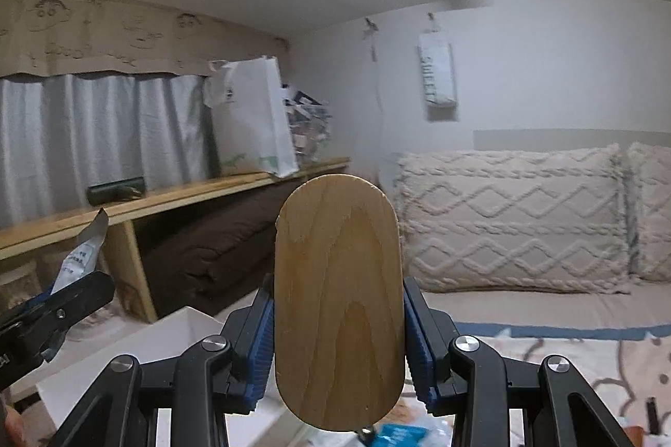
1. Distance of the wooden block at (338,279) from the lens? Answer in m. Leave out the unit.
0.107
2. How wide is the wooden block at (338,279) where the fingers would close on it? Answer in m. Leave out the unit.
0.044
